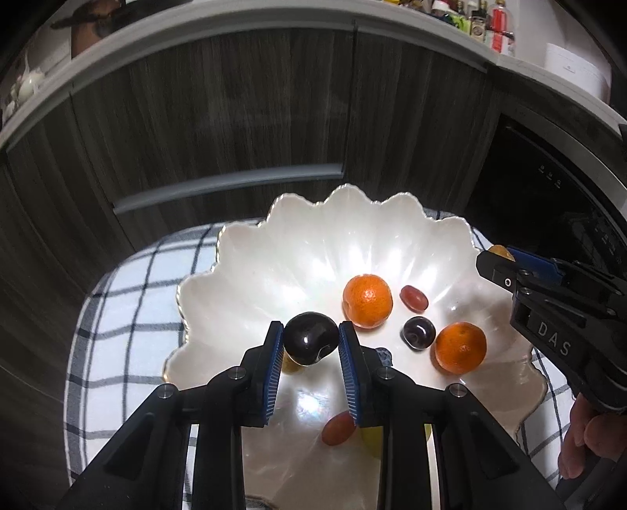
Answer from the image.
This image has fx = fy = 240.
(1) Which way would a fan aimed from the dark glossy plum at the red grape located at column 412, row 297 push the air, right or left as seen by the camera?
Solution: right
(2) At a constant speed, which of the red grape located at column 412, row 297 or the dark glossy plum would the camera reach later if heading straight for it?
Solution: the red grape
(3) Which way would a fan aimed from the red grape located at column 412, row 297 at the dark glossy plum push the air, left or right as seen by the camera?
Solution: left
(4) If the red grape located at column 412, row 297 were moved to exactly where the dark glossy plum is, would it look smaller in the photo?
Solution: no
